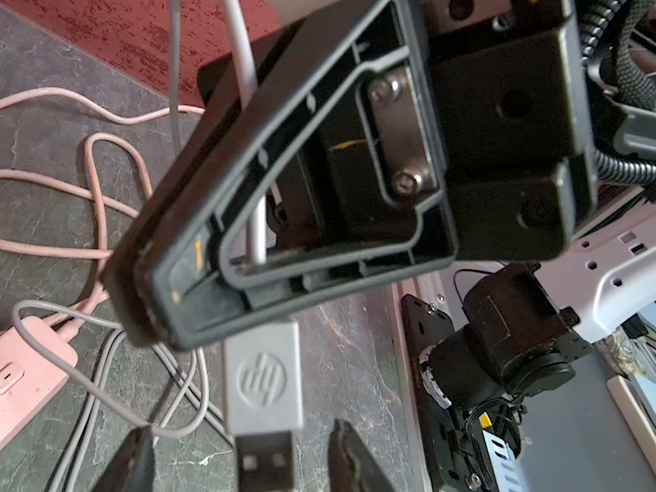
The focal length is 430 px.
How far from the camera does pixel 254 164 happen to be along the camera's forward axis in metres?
0.078

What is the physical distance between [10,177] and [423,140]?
0.358m

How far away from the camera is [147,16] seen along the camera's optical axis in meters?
0.533

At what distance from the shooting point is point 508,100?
108mm

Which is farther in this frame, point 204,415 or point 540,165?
point 204,415

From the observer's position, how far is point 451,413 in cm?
46.7

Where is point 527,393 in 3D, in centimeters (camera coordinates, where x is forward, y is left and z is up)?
(41.0, -15.7, -11.1)

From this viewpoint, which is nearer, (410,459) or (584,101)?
(584,101)

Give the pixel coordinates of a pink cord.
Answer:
(5,174)

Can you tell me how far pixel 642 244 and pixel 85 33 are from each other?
662mm

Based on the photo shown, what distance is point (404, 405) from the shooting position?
0.454 meters

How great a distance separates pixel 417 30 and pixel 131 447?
10.5 centimetres

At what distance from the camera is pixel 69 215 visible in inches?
13.18

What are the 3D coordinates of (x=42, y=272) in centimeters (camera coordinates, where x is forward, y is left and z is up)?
(29.3, 21.7, -2.0)

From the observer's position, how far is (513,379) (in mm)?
410

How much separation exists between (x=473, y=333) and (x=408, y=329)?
0.088 m

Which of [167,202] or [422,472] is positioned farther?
[422,472]

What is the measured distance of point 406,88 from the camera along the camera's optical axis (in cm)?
10.0

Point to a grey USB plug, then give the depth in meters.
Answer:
(261, 384), 0.087 meters
